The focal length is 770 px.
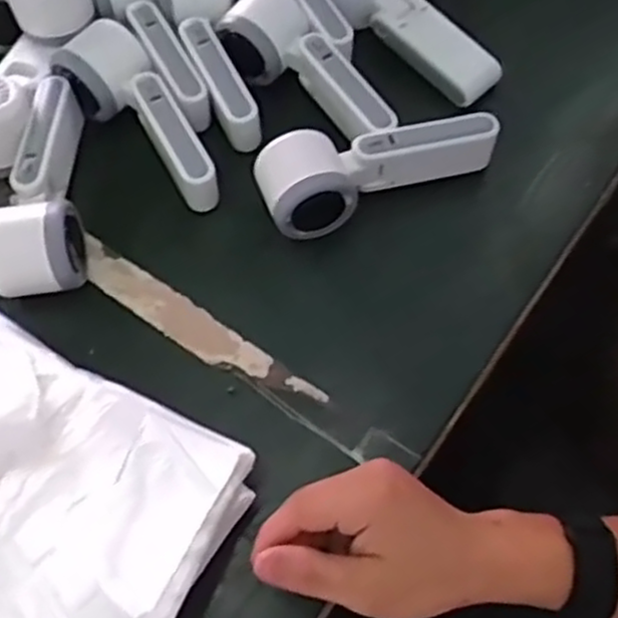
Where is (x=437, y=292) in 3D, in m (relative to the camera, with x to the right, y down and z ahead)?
(0.095, -0.012, 0.562)

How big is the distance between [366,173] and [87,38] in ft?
0.768

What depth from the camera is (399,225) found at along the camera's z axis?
55.7cm

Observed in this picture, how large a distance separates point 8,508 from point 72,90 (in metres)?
0.302

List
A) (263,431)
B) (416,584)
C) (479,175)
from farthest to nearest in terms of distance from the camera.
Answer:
(479,175)
(263,431)
(416,584)

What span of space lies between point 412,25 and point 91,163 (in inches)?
10.43

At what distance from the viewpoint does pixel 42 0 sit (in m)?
0.556

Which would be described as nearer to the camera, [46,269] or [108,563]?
[108,563]

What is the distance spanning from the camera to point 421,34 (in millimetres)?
573

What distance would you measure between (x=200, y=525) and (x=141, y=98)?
29.9 centimetres

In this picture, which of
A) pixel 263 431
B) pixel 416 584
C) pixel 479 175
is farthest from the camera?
pixel 479 175

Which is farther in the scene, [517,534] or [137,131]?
[137,131]

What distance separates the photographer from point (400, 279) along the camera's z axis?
0.568m

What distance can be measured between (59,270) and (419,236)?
0.248m

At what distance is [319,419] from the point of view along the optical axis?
484 mm

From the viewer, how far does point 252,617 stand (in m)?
0.458

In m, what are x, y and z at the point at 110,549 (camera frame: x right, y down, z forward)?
(-0.103, 0.125, 0.408)

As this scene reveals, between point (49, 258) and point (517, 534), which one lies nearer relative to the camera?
point (517, 534)

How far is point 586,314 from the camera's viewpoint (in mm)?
596

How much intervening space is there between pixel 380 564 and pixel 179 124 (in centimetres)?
32.0

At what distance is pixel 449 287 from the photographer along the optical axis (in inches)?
22.00

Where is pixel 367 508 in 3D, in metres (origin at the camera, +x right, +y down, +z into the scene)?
(0.030, 0.101, 0.391)

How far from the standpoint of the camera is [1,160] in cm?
53.8
